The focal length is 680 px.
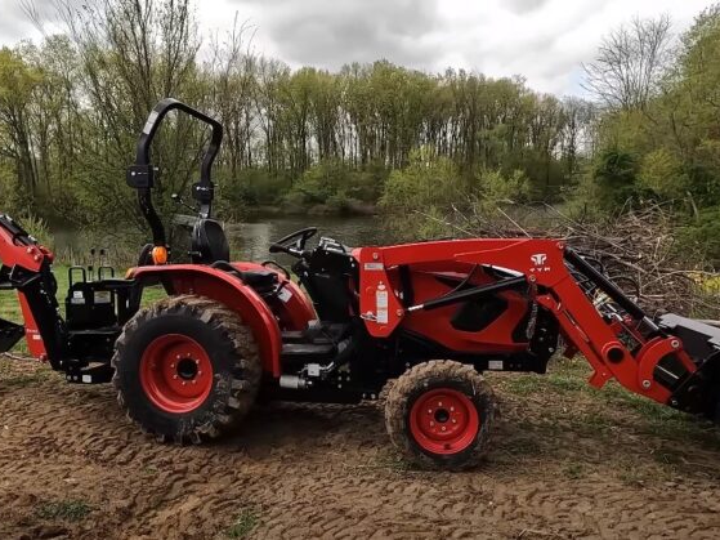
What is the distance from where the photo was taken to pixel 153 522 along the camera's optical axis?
3.30 m

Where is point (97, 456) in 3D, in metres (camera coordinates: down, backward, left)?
(1.13, -4.04, 1.59)

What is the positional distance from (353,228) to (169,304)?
2744 cm

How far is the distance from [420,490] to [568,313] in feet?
4.41

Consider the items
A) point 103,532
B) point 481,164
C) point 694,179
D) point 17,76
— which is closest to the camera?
point 103,532

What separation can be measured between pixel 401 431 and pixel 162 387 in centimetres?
161

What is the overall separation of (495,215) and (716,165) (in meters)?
11.0

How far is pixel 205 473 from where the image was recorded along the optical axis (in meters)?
3.86

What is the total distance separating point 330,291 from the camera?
448cm

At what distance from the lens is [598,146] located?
27.6m

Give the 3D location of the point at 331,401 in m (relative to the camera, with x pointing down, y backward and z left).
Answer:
(0.86, -4.45, 0.19)

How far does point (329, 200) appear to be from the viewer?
149 ft

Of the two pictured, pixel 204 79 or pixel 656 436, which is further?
pixel 204 79

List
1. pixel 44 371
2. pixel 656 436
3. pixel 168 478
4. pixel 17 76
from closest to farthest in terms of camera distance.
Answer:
pixel 168 478, pixel 656 436, pixel 44 371, pixel 17 76

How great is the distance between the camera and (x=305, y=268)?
447 cm

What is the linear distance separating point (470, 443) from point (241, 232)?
22.6 m

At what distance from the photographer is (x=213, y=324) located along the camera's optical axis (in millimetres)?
4123

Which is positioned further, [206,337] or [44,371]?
[44,371]

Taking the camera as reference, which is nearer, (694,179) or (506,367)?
(506,367)

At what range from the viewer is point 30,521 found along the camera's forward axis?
321 centimetres

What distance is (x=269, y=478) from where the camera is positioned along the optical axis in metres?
3.80

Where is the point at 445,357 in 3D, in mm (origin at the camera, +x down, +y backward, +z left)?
(565, -4409, -546)

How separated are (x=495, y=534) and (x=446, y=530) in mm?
224
